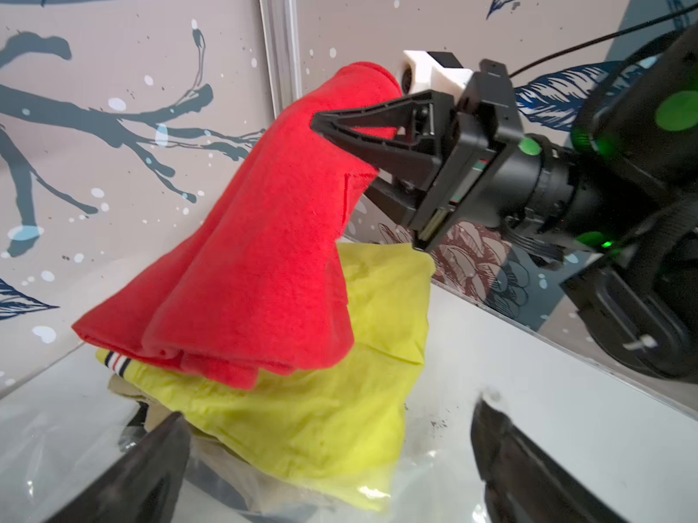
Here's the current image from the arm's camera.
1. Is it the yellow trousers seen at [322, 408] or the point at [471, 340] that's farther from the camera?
The point at [471, 340]
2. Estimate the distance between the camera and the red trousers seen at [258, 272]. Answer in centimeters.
About 13.2 centimeters
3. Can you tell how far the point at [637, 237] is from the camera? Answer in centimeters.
About 16.1 centimeters
